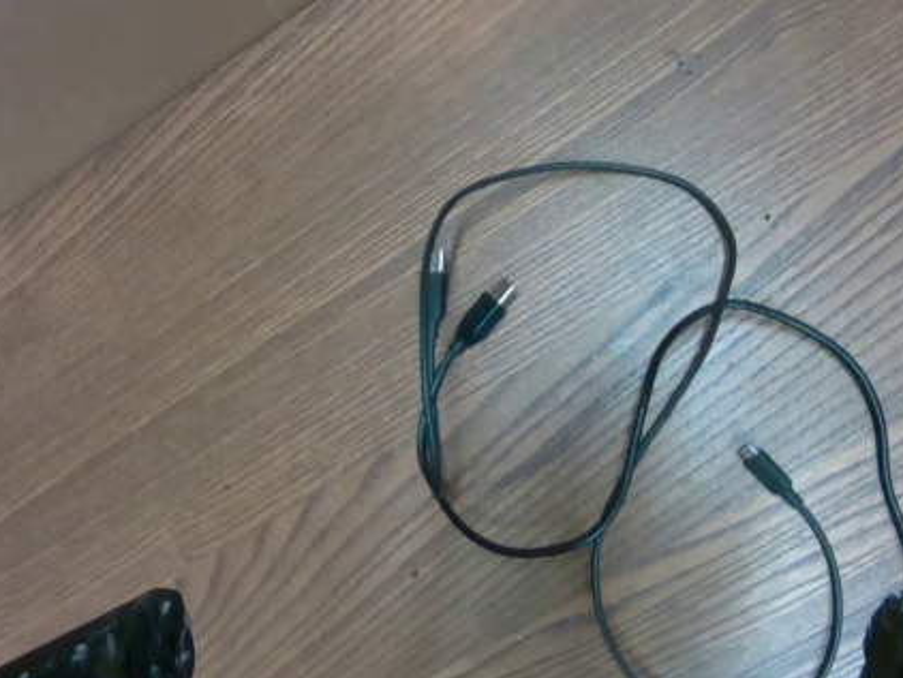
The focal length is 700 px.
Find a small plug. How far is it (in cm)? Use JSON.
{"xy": [484, 313], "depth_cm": 37.6}
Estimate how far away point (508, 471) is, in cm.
37.5
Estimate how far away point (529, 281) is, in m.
0.381
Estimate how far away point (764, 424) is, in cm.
35.7
